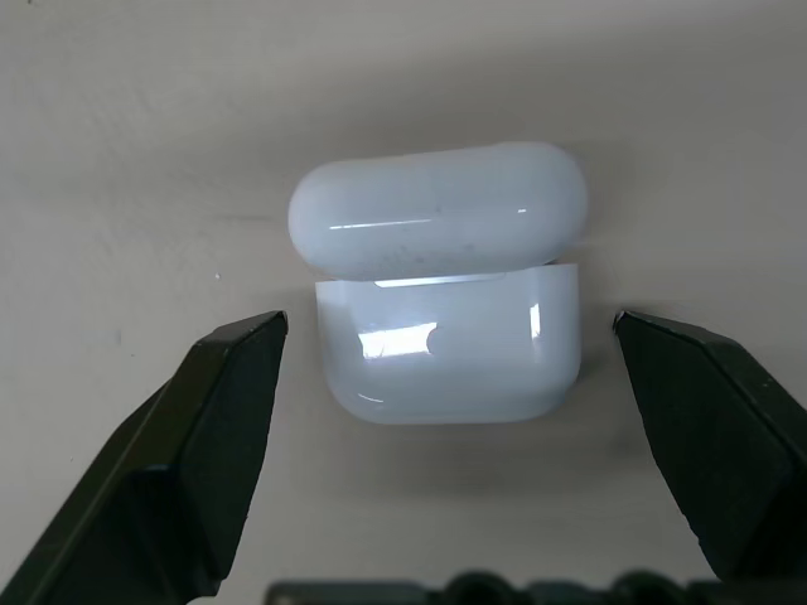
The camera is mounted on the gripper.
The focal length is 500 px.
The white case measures 2 inches across.
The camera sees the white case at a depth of 3 inches.
